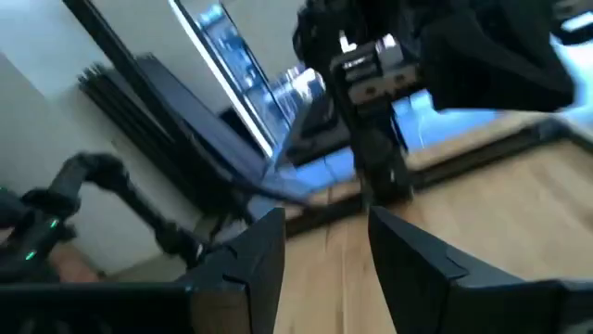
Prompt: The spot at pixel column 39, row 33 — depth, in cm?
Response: 249

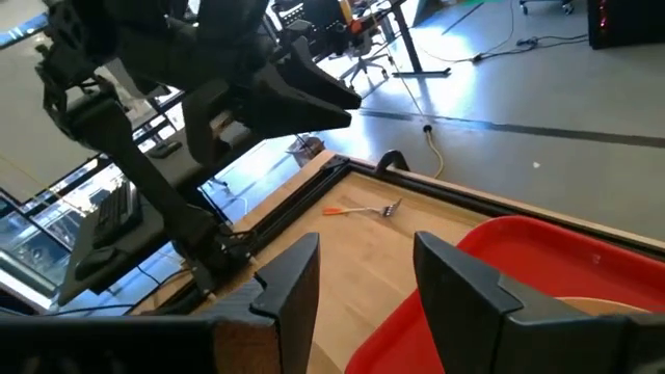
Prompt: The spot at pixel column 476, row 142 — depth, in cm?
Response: 218

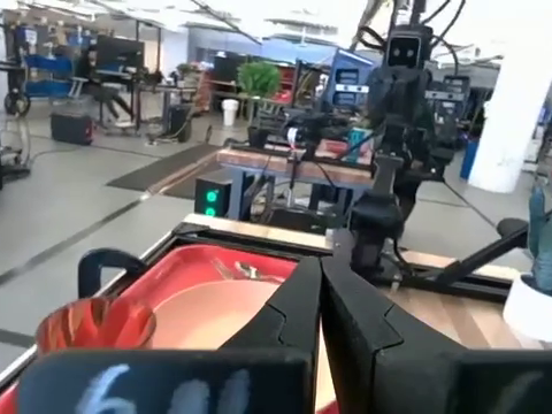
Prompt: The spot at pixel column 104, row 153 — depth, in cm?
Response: 471

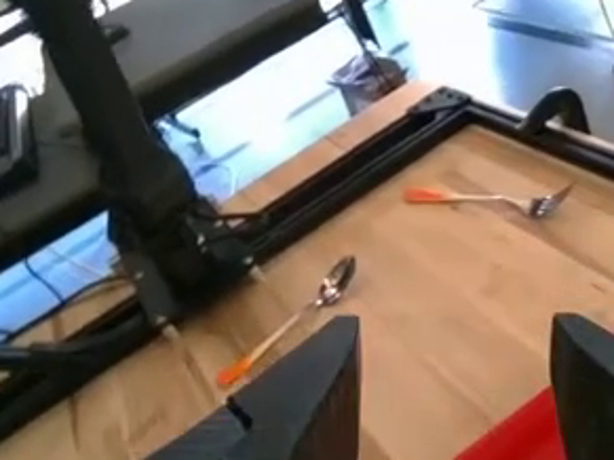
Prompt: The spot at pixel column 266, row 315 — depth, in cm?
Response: 70

